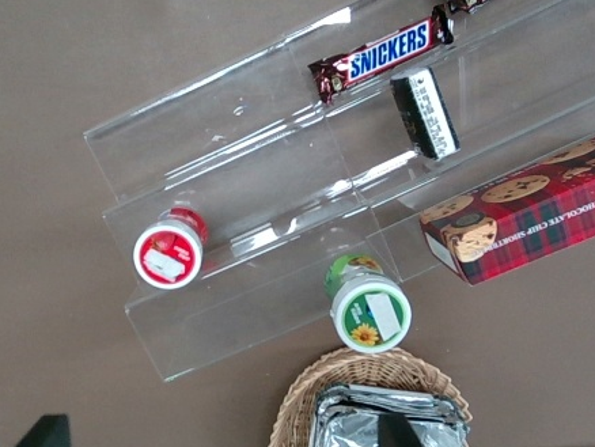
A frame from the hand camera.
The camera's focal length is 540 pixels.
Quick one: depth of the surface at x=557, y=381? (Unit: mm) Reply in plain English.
650 mm.
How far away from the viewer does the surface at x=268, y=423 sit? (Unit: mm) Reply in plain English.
Maybe 638 mm.
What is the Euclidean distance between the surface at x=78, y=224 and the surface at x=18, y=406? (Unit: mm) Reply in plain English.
Best guess: 239 mm.
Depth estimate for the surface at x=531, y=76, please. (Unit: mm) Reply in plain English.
Maybe 568 mm.
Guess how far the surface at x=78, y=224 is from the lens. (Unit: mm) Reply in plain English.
573 mm from the camera.
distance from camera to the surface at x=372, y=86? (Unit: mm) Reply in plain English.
Close to 528 mm.
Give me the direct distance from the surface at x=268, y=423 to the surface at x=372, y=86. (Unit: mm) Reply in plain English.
Best guess: 401 mm.
